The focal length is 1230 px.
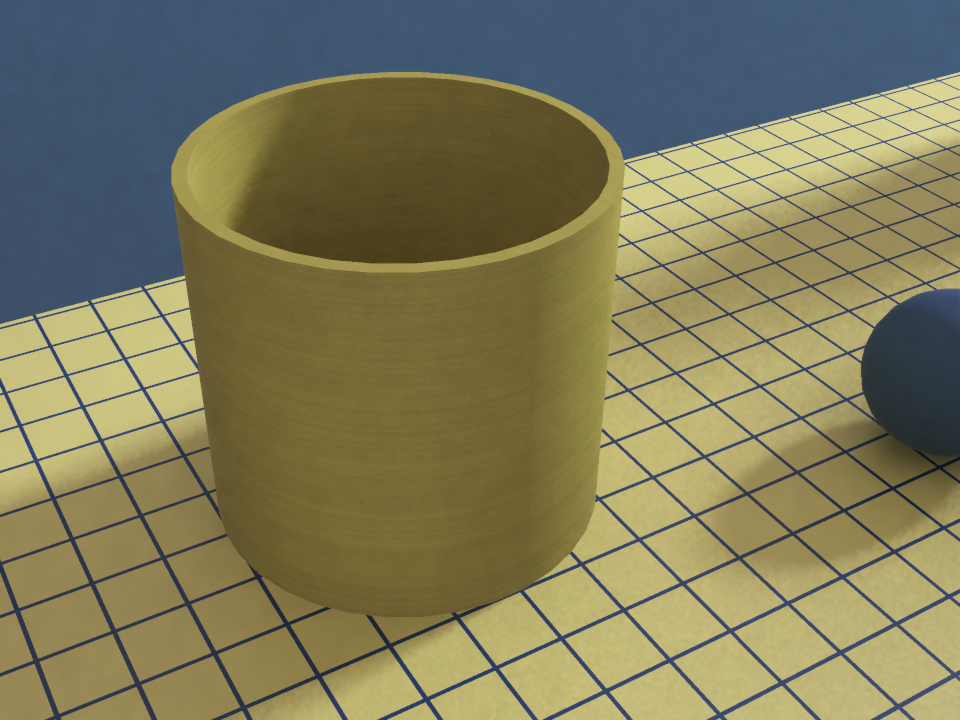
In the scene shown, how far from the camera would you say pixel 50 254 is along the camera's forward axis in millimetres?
706

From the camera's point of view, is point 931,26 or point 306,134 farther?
point 931,26

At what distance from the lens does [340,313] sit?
211 mm

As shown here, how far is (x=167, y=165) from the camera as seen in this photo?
28.15 inches

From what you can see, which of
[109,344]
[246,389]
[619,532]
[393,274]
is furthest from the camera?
[109,344]

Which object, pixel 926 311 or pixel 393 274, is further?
pixel 926 311

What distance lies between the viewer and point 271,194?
10.87 inches

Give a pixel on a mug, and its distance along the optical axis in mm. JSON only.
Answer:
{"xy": [401, 370], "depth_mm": 217}

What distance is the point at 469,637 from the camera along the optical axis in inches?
9.78

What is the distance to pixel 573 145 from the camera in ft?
0.859

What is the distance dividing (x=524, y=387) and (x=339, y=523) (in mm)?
46

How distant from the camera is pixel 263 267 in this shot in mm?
211

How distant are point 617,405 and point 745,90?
2.201ft

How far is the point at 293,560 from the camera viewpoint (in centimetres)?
25.1

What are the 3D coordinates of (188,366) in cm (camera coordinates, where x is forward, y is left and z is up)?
(32.4, 7.7, -0.2)

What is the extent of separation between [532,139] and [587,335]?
2.27 inches

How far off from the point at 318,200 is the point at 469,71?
0.526 metres

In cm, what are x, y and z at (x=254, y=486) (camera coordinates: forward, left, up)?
(24.7, 4.5, -2.5)
